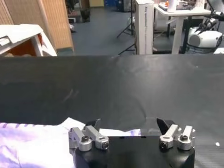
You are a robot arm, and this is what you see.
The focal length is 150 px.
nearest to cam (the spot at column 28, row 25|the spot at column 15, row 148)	spot at column 15, row 148
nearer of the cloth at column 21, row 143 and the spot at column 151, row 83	cloth at column 21, row 143
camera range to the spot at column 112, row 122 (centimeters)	30.6
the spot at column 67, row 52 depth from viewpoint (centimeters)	276.0
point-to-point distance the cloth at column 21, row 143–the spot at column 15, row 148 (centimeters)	1.1
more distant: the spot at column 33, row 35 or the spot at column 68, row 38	spot at column 68, row 38
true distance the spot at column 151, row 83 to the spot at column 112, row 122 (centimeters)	16.4
